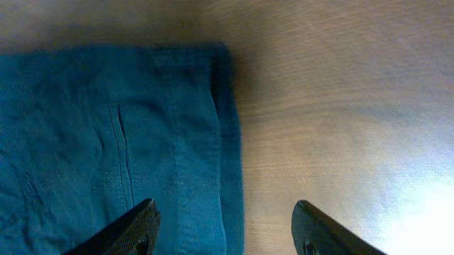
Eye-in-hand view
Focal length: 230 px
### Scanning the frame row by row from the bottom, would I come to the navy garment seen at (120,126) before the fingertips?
no

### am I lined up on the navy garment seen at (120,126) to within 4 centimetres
no

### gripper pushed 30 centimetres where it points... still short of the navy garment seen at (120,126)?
no

